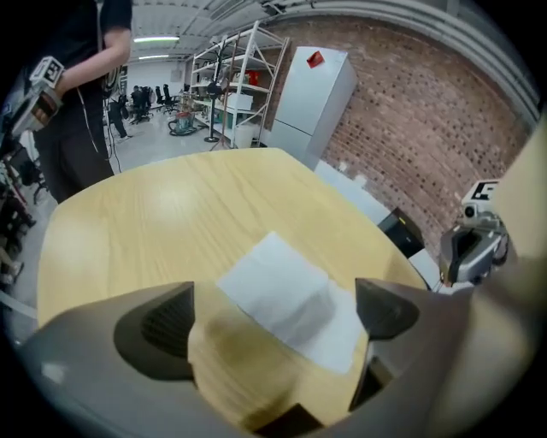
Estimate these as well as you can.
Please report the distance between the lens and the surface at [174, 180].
Around 178 mm.

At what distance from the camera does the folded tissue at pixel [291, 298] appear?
Roughly 122 mm.

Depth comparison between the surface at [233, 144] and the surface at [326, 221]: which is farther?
The surface at [233, 144] sits farther back.

